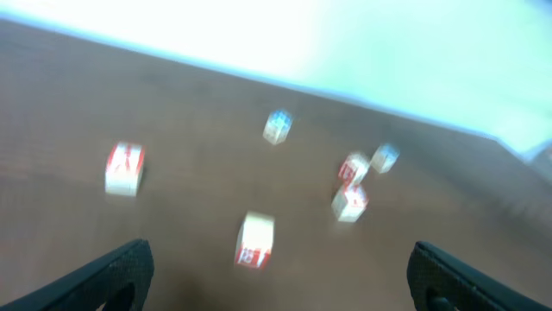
Operator: What's the depth of the point at [217, 119] in this frame, in centimetres? No need to be exact. Just the number.
Robot: 46
Operator: From the viewpoint of this shot, is the point at [348, 138] under 34 cm away?
Robot: no
Operator: Estimate how far from the lens the point at [175, 227] is. Use centimetres. No need to be exact. Just the number.
Robot: 28
Operator: Looking at this photo, is the point at [498, 141] or the point at [168, 51] farther from where the picture was taken?
Robot: point at [498, 141]
